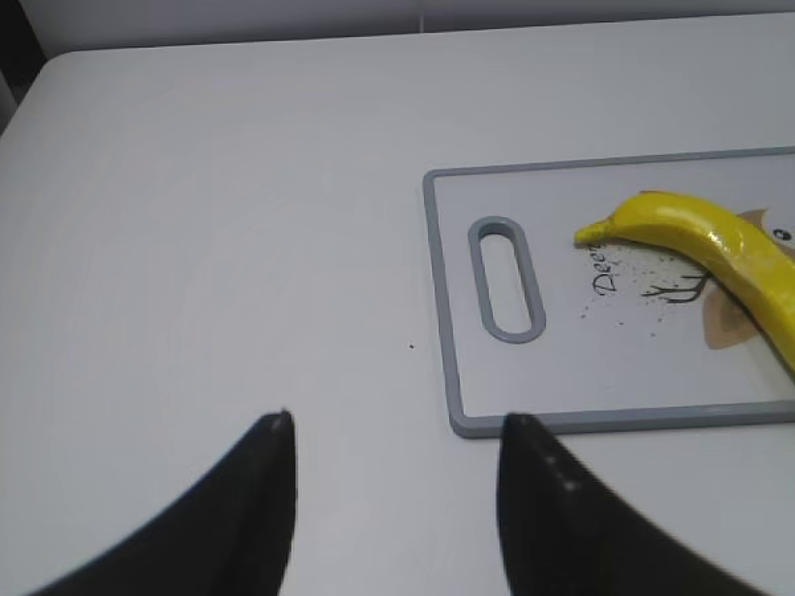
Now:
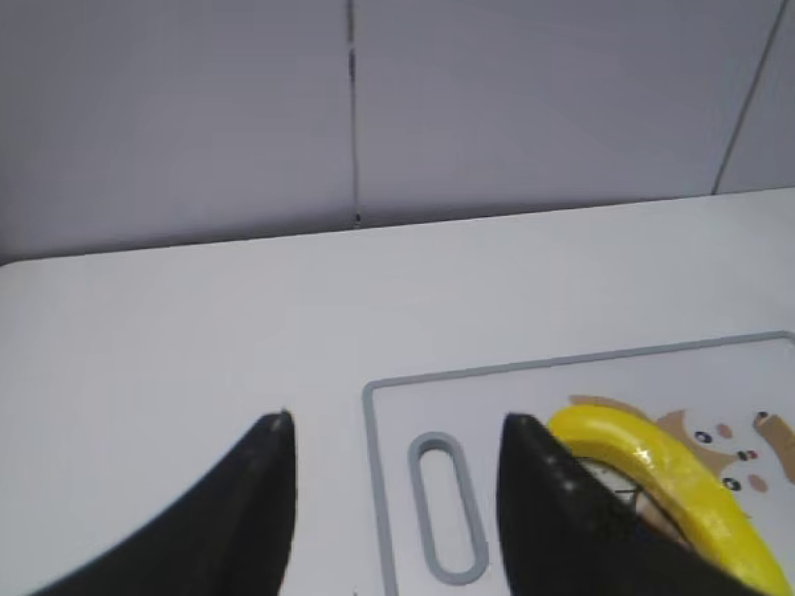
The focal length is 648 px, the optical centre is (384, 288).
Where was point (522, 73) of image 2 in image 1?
out of view
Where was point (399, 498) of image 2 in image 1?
[457, 272]
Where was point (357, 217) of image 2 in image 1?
[420, 22]
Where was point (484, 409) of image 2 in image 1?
[547, 200]
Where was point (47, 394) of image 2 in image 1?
[110, 168]
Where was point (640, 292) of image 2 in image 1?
[728, 99]
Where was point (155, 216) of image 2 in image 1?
[214, 6]
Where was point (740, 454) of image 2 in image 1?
out of view
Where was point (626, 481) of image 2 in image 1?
[695, 268]
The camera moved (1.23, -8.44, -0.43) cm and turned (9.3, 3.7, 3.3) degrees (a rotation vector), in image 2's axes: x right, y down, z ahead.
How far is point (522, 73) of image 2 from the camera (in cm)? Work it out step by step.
In image 1: out of view, so can't triangulate
Estimated depth ≈ 60.5 cm
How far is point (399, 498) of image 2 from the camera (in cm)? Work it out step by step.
In image 1: (457, 272)
Lens distortion: small
Without the rotation = (457, 272) rotated by (-9.3, -3.7, -3.3) degrees = (417, 375)
Parallax in y = 375 − 498 = -123 px
Pixels from centre = 375 − 288 = 87 px
Depth = (focal length × move down − pixels from centre × move ahead) ÷ parallax = (648 × (-8.44) − 87 × (-0.43)) ÷ (-123) = (-5469.12 − (-37.41)) ÷ (-123) = -5431.71 ÷ (-123) = 44.2 cm
